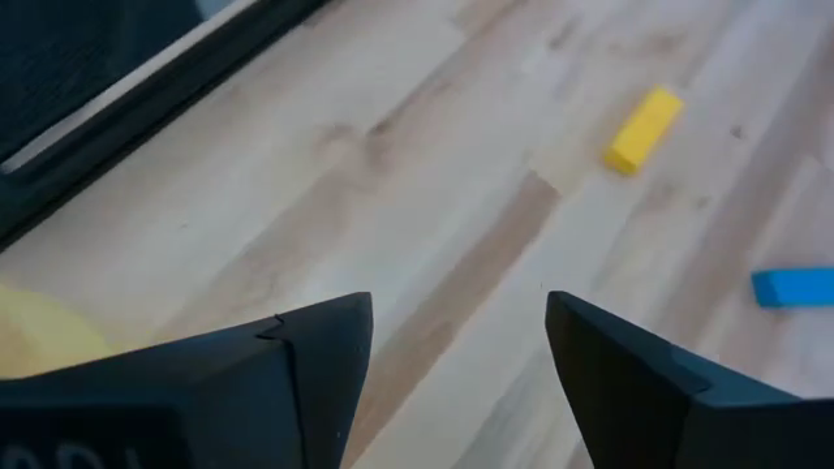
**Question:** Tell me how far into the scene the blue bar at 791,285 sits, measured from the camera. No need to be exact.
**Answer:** roughly 28 centimeters

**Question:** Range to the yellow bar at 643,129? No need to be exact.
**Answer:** roughly 30 centimeters

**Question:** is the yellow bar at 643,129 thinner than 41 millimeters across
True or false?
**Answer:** true

